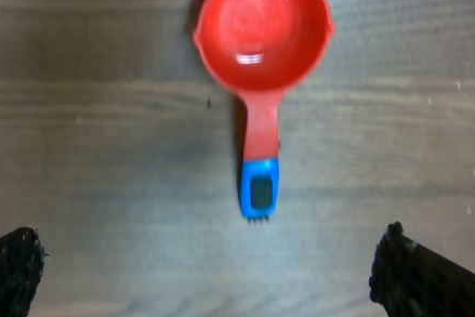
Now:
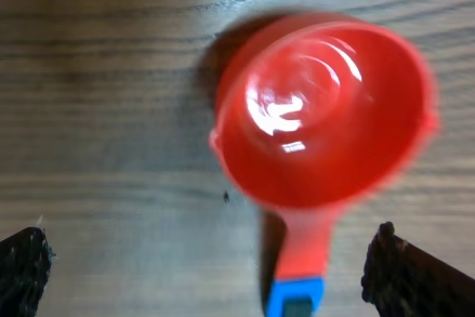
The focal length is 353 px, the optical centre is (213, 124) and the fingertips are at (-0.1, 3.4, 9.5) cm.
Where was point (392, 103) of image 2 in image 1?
[310, 20]
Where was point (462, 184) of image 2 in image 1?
[378, 98]
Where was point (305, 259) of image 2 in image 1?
[262, 139]
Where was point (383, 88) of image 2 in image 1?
[303, 10]
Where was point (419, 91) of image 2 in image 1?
[323, 7]
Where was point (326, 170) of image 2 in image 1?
[273, 69]
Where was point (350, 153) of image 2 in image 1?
[288, 58]
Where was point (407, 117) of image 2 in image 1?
[319, 27]
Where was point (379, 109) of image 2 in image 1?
[302, 26]
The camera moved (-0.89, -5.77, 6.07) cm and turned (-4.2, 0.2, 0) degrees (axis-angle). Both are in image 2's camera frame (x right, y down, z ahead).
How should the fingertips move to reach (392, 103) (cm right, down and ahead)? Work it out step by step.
In image 1: (310, 20)
Lens distortion: small
Corrected for the turn = (310, 20) rotated by (4.2, -0.2, 0) degrees = (311, -9)
Disparity in y = -9 - 103 = -112 px
Pixels from centre = -9 - 124 = -133 px
Depth = (focal length * move down - pixels from centre * move ahead) / disparity = (353 * (-5.77) - (-133) * 6.07) / (-112) = (-2036.81 - (-807.31)) / (-112) = -1229.5 / (-112) = 11.0 cm
Right of the camera = (x - centre x) * depth / focal length = (392 - 213) * 11.0 / 353 = 5.6 cm
Down from the camera = (y - centre y) * depth / focal length = (103 - 124) * 11.0 / 353 = -0.7 cm
From the fingertips = (right, down, depth) - fingertips = (5.6, -0.7, 11.0) - (-0.1, 3.4, 9.5) = (5.7, -4.1, 1.5) cm
Between the fingers? no
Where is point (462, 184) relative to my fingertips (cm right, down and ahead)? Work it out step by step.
In image 1: (378, 98)
Lens distortion: small
Corrected for the turn = (378, 98) rotated by (4.2, -0.2, 0) degrees = (378, 72)
Disparity in y = 72 - 184 = -112 px
Pixels from centre = 72 - 124 = -52 px
Depth = (focal length * move down - pixels from centre * move ahead) / disparity = (353 * (-5.77) - (-52) * 6.07) / (-112) = (-2036.81 - (-315.64)) / (-112) = -1721.17 / (-112) = 15.4 cm
Right of the camera: about 11.0 cm
Down from the camera: about 2.7 cm
From the fingertips = (right, down, depth) - fingertips = (11.0, 2.7, 15.4) - (-0.1, 3.4, 9.5) = (11.1, -0.7, 5.9) cm
Between the fingers? no
